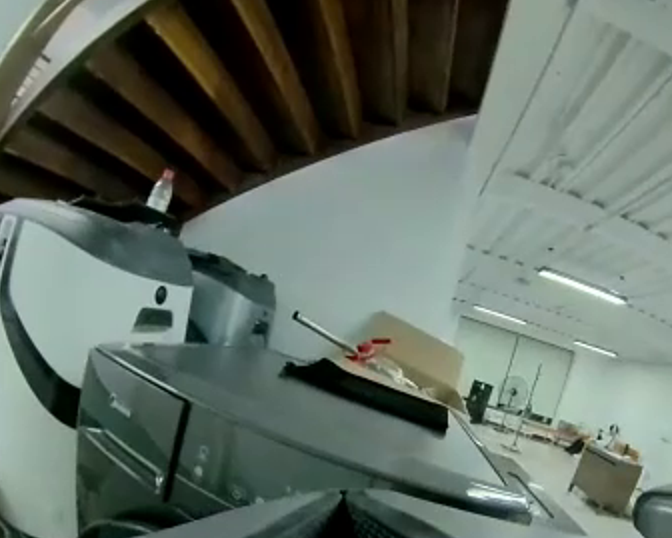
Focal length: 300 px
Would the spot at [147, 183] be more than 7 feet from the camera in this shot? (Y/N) N
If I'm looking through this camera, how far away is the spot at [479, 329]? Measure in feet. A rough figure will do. 19 feet
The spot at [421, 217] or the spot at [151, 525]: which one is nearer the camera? The spot at [151, 525]
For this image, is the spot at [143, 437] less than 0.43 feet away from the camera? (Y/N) N
